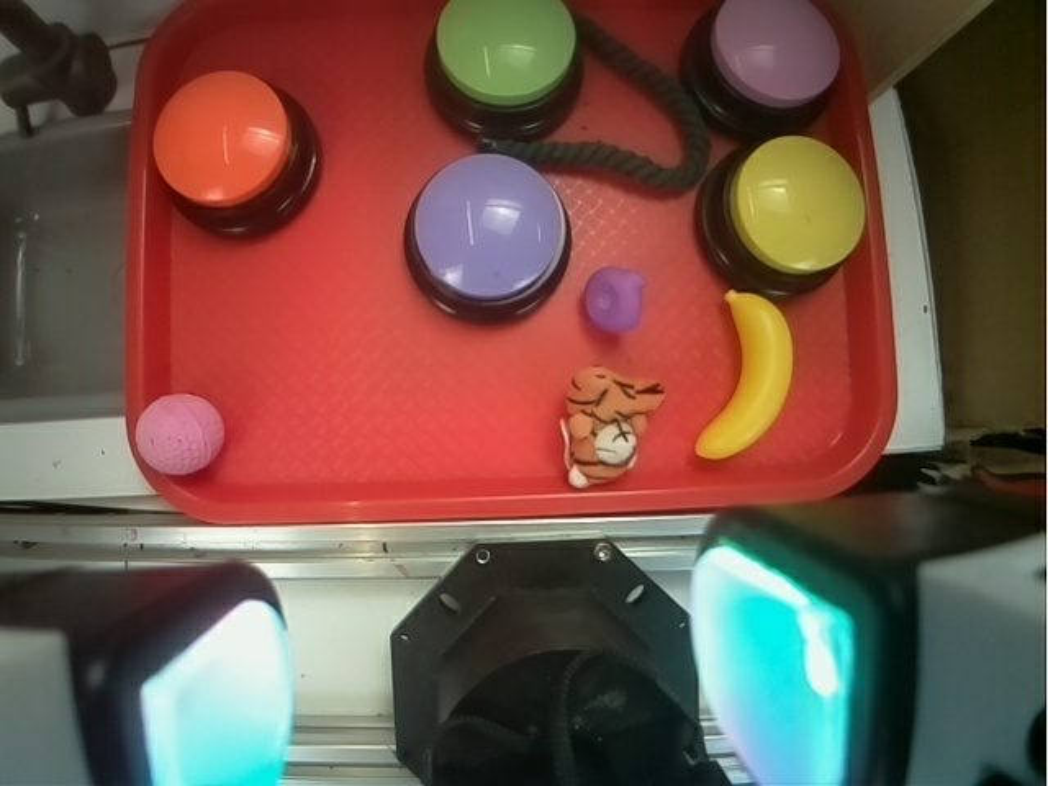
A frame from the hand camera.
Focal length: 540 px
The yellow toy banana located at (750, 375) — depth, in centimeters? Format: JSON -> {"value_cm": 27.5}
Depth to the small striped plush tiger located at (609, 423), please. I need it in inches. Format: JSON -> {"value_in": 10.4}
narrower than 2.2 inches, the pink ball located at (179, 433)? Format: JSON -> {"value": true}
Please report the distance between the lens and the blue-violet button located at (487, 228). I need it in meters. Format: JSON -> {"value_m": 0.257}
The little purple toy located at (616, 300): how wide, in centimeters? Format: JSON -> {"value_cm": 3.0}
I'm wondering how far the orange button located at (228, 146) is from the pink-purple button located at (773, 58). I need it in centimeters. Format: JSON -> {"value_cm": 28.2}
